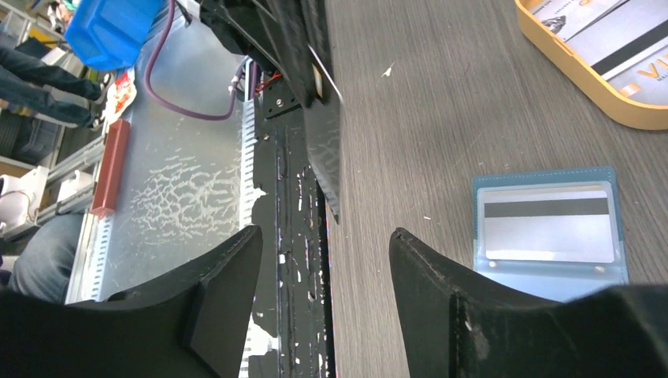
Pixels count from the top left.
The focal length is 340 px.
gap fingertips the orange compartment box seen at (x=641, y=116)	26cm
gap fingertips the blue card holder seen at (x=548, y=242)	21cm
